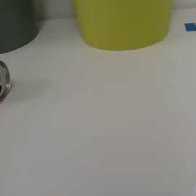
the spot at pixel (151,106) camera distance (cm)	34.0
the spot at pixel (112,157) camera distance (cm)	27.7
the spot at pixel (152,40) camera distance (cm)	47.3
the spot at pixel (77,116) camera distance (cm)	33.8
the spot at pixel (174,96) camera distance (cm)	35.0
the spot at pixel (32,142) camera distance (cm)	30.8
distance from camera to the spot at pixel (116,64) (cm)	43.4
